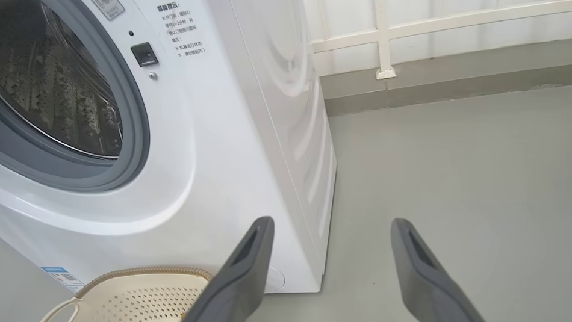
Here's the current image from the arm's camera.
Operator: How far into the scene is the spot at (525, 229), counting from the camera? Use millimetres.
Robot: The spot at (525, 229) sits about 510 millimetres away.
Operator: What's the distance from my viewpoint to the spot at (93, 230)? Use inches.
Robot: It's about 20.8 inches away.
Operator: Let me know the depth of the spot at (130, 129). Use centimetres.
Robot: Depth: 39.4 centimetres.
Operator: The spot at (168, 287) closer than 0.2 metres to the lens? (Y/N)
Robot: N.
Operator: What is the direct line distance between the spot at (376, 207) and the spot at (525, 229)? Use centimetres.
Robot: I get 29.9 centimetres.
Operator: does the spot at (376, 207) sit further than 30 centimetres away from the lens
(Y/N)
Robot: Y.
